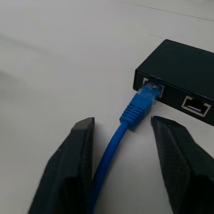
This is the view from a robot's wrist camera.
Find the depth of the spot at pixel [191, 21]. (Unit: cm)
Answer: 20.6
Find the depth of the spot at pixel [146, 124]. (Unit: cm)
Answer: 11.1
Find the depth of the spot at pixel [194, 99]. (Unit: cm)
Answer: 10.7
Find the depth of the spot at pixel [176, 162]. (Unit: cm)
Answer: 6.7
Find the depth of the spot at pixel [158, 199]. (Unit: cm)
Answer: 8.2
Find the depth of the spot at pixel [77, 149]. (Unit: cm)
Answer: 6.7
